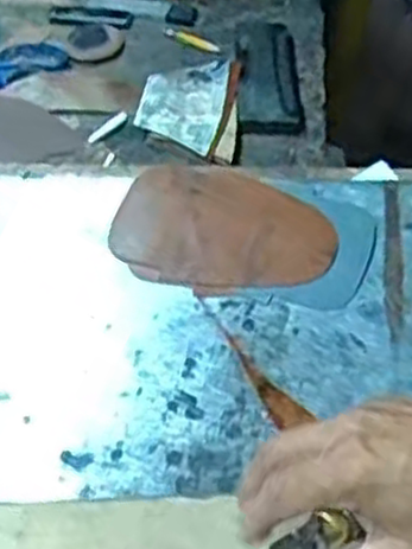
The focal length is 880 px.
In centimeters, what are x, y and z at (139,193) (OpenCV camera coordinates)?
(-5.1, -6.2, 66.9)

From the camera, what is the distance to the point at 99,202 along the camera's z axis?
67.5 cm

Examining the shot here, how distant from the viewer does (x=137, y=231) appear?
652mm

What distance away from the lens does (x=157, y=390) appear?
576 millimetres

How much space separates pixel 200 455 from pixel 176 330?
92mm

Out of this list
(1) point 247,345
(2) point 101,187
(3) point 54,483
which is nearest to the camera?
(3) point 54,483

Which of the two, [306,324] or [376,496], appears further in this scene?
[306,324]

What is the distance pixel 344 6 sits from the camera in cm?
182.4

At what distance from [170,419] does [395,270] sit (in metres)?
0.19

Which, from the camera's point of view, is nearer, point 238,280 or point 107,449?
point 107,449

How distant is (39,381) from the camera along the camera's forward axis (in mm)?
587

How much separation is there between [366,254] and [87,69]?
0.35 metres

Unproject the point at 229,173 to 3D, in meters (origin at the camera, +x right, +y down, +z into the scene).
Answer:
(0.019, -0.079, 0.680)

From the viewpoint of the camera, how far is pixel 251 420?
0.56m

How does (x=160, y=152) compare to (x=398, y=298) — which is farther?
(x=160, y=152)

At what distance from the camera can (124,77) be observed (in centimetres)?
82.0

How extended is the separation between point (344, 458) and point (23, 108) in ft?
1.61

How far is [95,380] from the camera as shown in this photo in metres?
0.58

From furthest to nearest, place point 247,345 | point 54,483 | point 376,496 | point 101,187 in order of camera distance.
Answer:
1. point 101,187
2. point 247,345
3. point 54,483
4. point 376,496

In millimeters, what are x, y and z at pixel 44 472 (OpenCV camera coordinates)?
(-99, 121, 543)

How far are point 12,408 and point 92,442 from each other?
0.201ft

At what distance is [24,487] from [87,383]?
80mm

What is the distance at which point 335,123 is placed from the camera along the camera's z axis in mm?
1933
